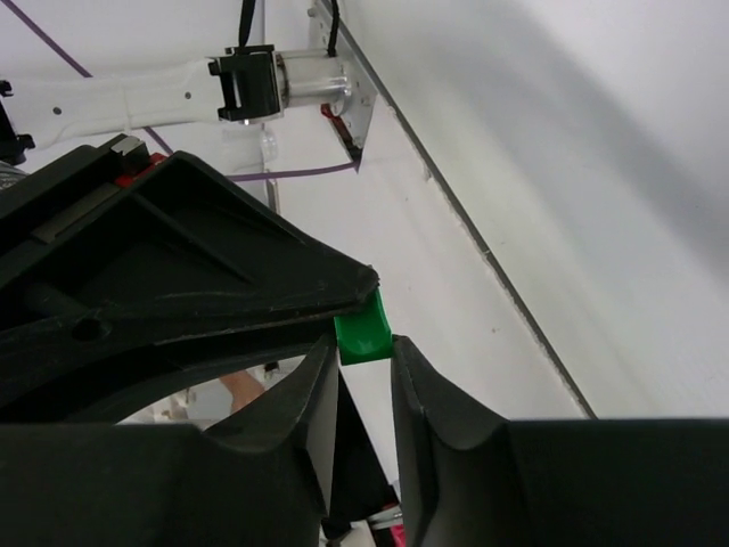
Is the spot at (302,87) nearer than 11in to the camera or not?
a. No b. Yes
a
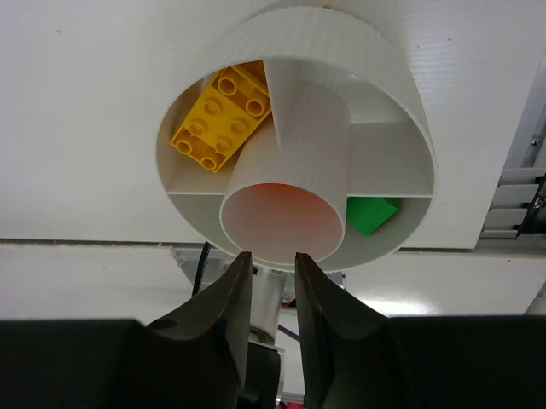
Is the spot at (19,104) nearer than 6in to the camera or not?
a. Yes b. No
b
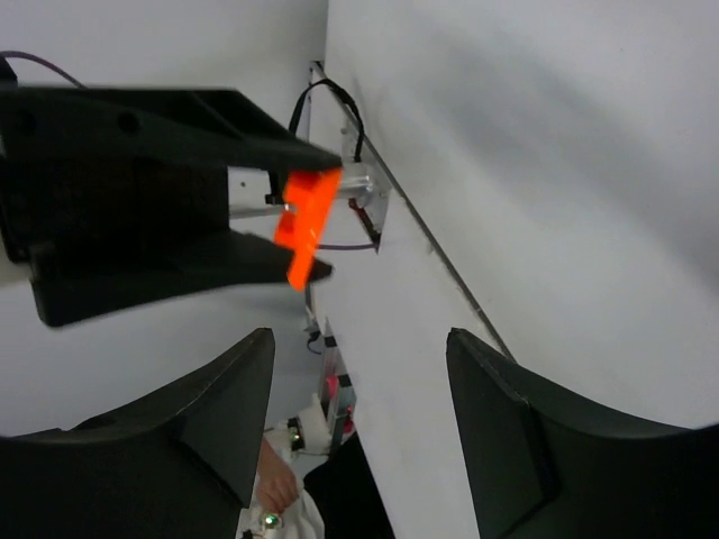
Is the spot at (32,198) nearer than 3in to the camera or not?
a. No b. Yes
a
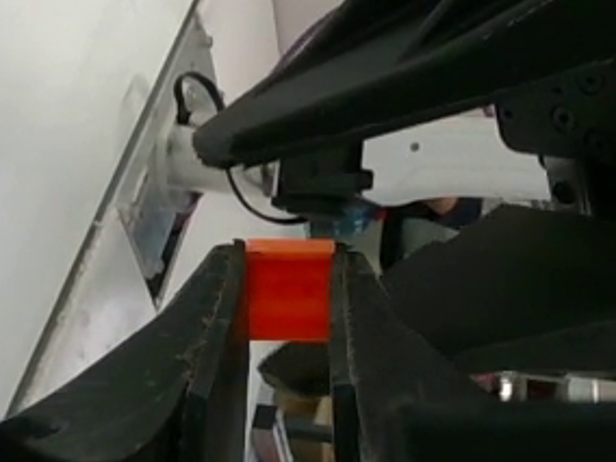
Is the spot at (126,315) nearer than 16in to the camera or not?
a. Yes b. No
b
